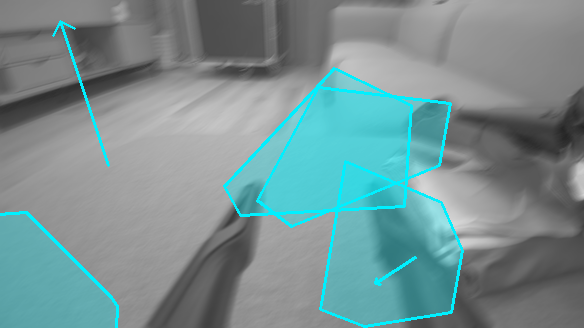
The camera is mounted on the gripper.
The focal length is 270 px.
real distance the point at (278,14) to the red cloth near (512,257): 116.6 in.
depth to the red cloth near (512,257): 7.2 in.
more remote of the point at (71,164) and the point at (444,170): The point at (71,164).
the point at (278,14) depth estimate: 106.0 in.
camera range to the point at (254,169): 13.2 in.
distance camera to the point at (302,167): 13.3 in.
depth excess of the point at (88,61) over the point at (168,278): 77.2 in.
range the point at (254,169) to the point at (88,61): 98.8 in.
